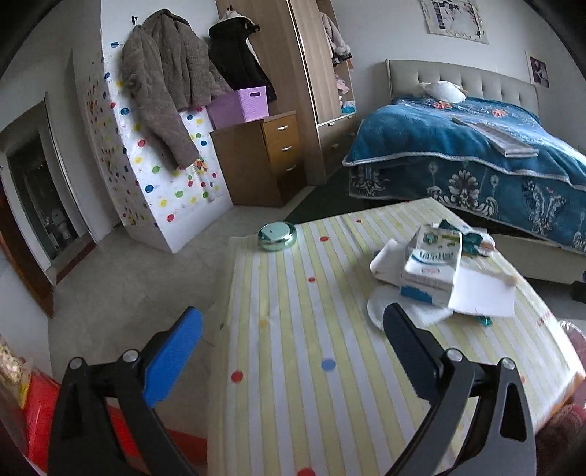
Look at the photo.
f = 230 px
The camera sees the small green round tin at (276, 236) at a depth of 37.5 cm.
In this photo, of the dotted white board at (154, 172) and the spot at pixel (284, 391), the one closer to the camera is the spot at pixel (284, 391).
The camera sees the spot at pixel (309, 269) at a depth of 32.6 cm.
For the spot at pixel (172, 376) versus the spot at pixel (268, 72), the deeper object is the spot at pixel (268, 72).
